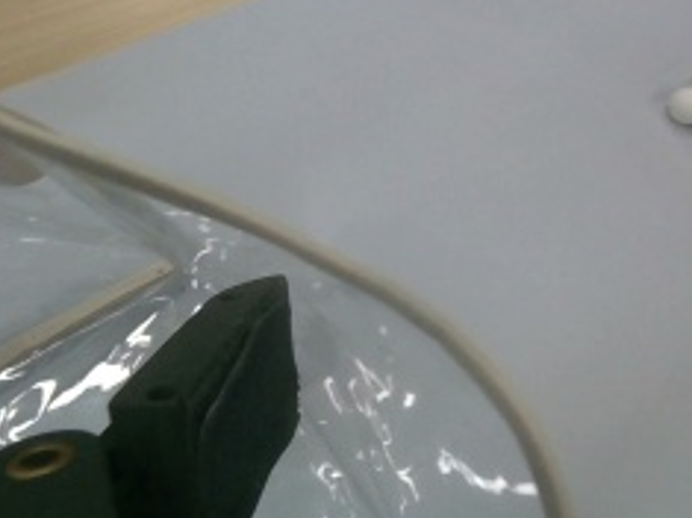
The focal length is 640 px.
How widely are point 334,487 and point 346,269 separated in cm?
20.9

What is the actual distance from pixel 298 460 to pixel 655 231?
10.44 inches

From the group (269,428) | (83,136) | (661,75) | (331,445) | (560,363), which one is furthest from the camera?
(661,75)

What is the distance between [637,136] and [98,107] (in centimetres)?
34.4

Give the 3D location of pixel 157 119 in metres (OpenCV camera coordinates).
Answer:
(-0.108, -0.081, 0.395)

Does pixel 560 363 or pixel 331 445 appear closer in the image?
pixel 331 445

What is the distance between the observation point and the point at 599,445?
0.340 metres

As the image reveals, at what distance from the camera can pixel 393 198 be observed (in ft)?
1.275

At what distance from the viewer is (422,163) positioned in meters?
0.400

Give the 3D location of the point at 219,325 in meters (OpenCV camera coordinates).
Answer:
(-0.016, 0.009, 0.086)

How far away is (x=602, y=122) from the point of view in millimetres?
426

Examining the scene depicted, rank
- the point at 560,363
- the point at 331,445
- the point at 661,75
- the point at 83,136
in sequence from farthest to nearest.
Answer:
the point at 661,75 → the point at 83,136 → the point at 560,363 → the point at 331,445

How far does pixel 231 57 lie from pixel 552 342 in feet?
0.865

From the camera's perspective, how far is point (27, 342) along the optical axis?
0.335 metres

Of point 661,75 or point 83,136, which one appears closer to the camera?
point 83,136

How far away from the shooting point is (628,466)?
1.105 ft

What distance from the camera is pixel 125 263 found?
35.9 centimetres

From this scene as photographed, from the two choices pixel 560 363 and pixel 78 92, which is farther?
pixel 78 92

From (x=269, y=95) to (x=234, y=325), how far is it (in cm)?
34.1

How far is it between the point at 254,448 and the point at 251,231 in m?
0.075

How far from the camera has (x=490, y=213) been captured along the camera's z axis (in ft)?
1.282

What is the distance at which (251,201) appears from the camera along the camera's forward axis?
38.0 centimetres

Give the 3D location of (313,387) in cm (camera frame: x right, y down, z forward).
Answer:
(-1.6, 6.8, 34.2)
